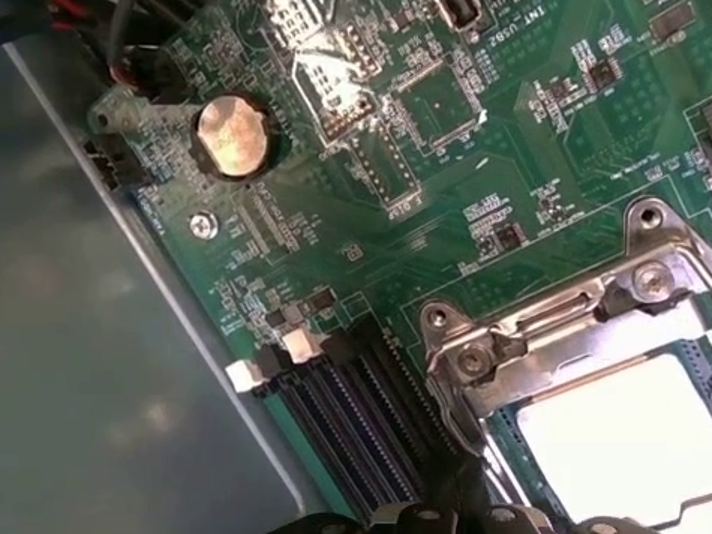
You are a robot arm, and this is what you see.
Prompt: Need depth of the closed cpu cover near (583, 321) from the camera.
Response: roughly 5.3 inches

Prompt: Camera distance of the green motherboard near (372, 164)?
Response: roughly 5.8 inches

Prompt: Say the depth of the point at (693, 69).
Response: roughly 4.7 inches

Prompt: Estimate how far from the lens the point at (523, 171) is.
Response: roughly 5.3 inches

